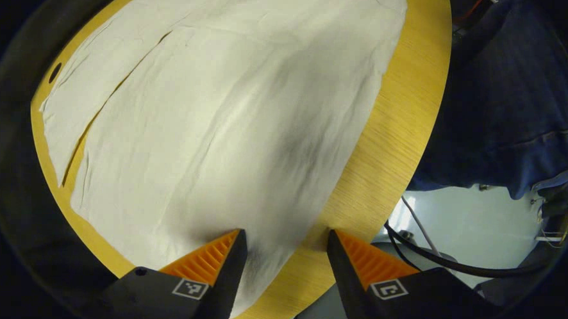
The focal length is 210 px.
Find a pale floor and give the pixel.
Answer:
(454, 230)

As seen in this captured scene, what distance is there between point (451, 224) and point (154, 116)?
1.36 metres

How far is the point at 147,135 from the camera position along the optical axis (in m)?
0.15

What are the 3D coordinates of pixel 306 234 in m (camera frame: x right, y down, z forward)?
(0.016, 0.062, 0.141)

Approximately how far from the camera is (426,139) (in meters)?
0.14

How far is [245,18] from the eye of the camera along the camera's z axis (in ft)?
0.50

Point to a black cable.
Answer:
(441, 261)

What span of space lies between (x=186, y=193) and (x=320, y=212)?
10.1 cm

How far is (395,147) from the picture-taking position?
14.1cm

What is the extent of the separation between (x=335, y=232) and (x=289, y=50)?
0.17m

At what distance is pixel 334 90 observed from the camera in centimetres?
14.4

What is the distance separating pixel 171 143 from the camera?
14.4cm

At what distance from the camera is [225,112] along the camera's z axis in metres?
0.14

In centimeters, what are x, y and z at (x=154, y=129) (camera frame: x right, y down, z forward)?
(-10.9, -2.8, 14.6)

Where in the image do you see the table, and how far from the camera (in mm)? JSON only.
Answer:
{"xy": [402, 109], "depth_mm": 141}

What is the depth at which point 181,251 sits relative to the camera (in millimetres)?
141

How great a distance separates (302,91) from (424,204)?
103.6cm
